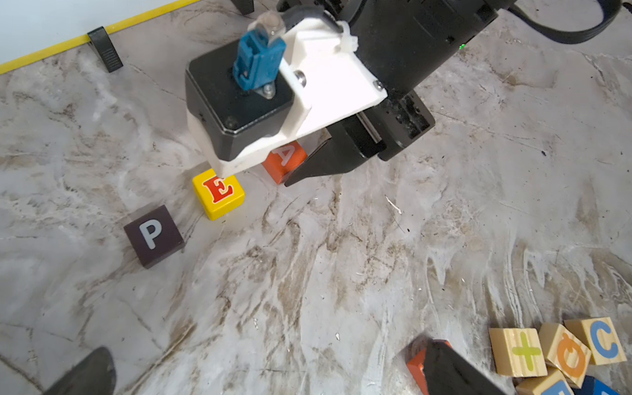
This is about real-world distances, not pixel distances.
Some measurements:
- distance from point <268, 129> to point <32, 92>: 0.23 m
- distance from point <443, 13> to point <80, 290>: 0.25 m
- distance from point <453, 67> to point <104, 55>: 0.34 m
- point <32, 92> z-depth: 0.21 m
